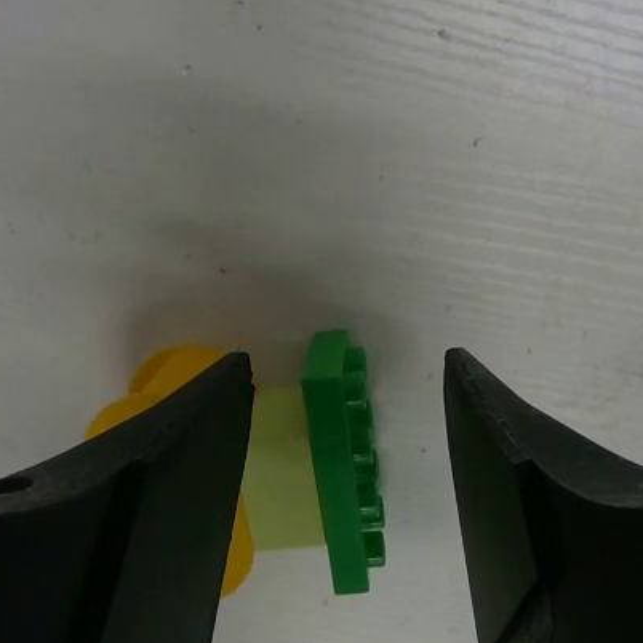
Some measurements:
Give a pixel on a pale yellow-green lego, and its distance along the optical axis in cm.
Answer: (275, 472), 15.7 centimetres
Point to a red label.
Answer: I can't answer that: there isn't a red label in the photo.
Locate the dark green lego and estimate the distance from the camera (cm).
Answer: (343, 464), 15.5 centimetres
